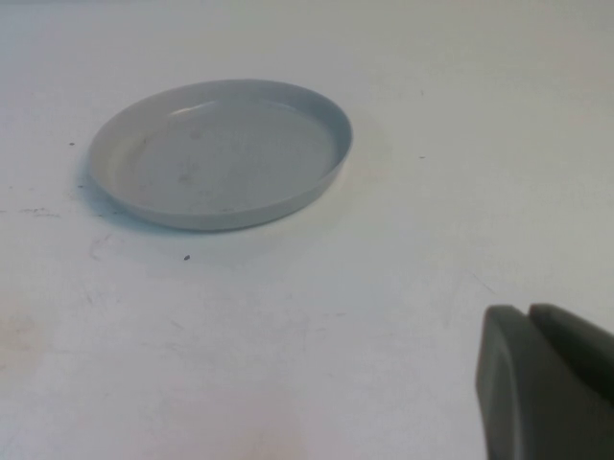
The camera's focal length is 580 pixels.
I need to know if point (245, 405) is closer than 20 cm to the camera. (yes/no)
no
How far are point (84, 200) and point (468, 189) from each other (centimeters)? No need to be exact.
26 cm
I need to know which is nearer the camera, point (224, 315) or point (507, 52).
point (224, 315)
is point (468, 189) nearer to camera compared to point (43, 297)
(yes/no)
no
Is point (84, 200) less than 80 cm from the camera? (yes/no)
yes
